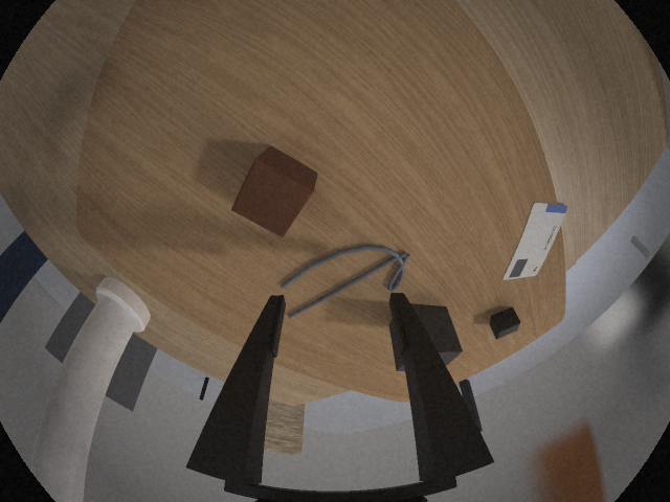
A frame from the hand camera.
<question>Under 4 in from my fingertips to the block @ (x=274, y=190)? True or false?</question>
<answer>True.</answer>
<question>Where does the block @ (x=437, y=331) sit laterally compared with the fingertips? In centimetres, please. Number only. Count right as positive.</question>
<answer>8.8</answer>
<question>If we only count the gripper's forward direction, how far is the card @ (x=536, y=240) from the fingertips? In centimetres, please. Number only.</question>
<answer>3.5</answer>
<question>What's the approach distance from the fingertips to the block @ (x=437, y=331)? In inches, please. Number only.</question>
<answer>0.3</answer>
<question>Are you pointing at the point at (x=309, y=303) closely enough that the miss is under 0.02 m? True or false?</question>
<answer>False.</answer>
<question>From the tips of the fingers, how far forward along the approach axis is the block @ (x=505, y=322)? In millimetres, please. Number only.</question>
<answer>21</answer>
